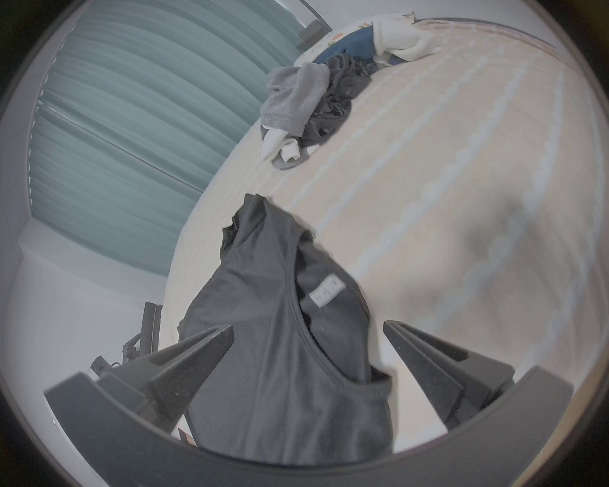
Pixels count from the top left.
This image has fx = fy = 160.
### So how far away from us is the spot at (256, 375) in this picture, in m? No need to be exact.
0.17

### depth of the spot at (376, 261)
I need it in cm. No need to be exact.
14

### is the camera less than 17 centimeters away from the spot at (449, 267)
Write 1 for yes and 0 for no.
1

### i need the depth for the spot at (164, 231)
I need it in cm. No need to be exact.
161

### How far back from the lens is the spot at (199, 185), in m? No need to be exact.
1.42

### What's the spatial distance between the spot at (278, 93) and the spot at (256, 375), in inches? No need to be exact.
17

